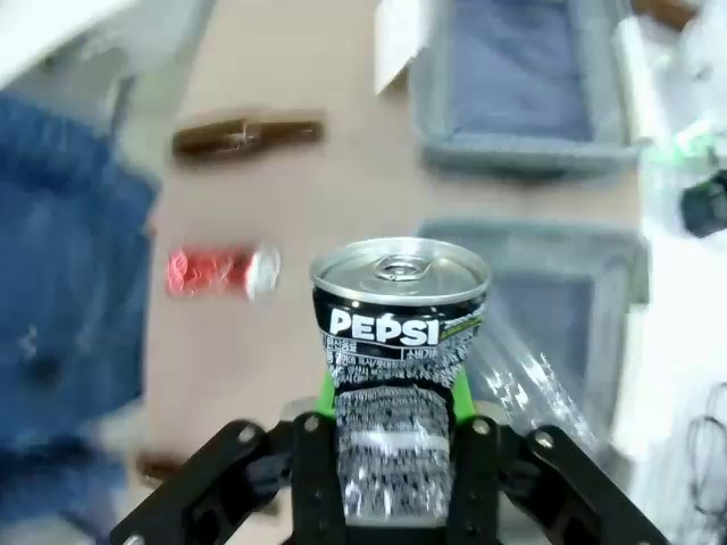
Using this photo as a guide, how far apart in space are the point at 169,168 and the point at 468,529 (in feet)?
1.723

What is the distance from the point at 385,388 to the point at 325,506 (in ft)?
0.131

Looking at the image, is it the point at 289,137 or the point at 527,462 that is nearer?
the point at 527,462

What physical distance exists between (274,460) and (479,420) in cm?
5.7

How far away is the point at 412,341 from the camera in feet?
0.372

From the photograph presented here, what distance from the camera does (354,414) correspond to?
10.9 cm

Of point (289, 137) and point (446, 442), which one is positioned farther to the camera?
point (289, 137)

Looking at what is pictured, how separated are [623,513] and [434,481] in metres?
0.047

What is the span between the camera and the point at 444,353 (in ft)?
0.378

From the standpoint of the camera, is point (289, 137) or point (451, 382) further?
point (289, 137)

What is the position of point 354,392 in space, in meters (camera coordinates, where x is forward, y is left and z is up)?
(0.115, 0.000, -0.032)

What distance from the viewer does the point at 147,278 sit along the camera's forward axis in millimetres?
465

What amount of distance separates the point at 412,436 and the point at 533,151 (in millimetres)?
323

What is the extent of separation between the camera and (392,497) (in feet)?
0.296

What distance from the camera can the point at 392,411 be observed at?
10.7cm

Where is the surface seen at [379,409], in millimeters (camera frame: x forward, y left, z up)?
(108, -7, -35)

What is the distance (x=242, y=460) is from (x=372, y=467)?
0.033m

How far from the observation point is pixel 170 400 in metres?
0.442

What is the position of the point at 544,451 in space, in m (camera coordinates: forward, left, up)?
(0.094, -0.050, -0.045)

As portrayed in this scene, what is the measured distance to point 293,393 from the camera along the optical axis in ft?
1.403

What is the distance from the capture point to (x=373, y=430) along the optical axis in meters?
0.104
